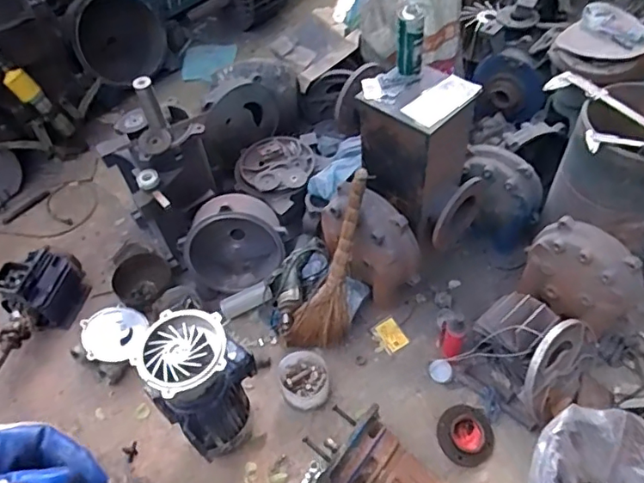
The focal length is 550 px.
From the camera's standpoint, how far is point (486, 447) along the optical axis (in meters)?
1.48

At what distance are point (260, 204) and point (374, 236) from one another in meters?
0.40

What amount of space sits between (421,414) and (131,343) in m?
0.91

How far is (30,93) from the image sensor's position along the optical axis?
2.19 metres

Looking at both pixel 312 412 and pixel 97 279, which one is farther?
pixel 97 279

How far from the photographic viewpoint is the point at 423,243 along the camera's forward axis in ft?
5.22

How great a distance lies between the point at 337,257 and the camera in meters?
1.56

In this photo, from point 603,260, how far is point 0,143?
2207 millimetres

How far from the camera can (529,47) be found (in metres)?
2.04

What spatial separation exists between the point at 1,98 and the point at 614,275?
238.4cm

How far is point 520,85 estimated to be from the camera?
2.08m

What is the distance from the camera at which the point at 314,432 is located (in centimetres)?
153.4

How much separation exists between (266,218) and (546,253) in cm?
83.2

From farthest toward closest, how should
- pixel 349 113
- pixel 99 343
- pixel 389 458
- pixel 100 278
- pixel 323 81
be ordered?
pixel 323 81 → pixel 100 278 → pixel 99 343 → pixel 349 113 → pixel 389 458

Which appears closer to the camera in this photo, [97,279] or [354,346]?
[354,346]

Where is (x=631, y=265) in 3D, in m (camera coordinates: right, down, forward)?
(0.799, 0.061, 1.417)

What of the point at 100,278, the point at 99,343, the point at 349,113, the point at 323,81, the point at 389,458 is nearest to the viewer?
the point at 389,458

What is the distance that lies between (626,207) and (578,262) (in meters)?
0.20

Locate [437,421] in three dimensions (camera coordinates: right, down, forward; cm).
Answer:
(32.9, 51.5, 156.0)

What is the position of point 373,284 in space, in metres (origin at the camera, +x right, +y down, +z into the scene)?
(0.163, 0.138, 1.729)

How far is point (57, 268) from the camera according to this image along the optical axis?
179.0 cm

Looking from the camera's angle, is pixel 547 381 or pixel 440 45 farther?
pixel 440 45

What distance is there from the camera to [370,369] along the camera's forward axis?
1664mm
